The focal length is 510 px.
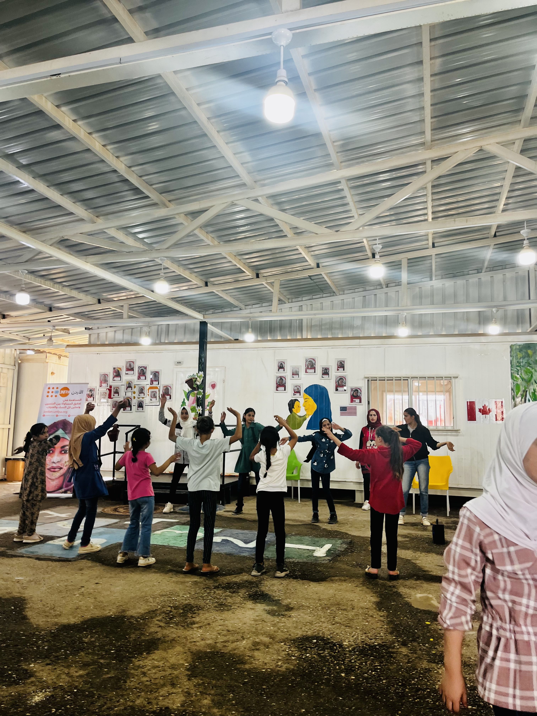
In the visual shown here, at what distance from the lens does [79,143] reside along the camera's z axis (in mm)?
5086

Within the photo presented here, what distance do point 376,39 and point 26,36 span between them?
2.74 metres

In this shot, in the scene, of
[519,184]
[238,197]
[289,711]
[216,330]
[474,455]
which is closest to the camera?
[289,711]

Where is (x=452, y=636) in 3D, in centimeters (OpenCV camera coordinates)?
(53, 80, 146)

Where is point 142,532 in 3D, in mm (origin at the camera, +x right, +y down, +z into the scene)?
(-1306, 1815, 5293)

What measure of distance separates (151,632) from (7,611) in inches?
50.8

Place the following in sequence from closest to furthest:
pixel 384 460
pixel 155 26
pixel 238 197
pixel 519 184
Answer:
1. pixel 155 26
2. pixel 384 460
3. pixel 238 197
4. pixel 519 184

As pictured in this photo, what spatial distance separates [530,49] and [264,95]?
2.48 meters

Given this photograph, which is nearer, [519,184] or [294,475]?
[519,184]

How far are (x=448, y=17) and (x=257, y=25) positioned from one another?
105cm

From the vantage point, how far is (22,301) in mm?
7973

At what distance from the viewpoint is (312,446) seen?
8109 millimetres

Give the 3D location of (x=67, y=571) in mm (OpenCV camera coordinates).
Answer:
(-2008, 2134, 5086)

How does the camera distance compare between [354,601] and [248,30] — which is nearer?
[248,30]

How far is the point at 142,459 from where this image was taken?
523 centimetres

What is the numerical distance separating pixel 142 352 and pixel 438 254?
698 cm

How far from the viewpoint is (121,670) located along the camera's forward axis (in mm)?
3062

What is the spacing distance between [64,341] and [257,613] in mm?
13256

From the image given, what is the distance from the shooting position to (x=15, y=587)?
459cm

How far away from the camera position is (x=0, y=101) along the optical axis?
3.60 metres

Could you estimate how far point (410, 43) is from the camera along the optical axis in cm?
438

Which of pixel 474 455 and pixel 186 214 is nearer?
pixel 186 214

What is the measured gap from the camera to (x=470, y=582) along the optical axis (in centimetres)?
148
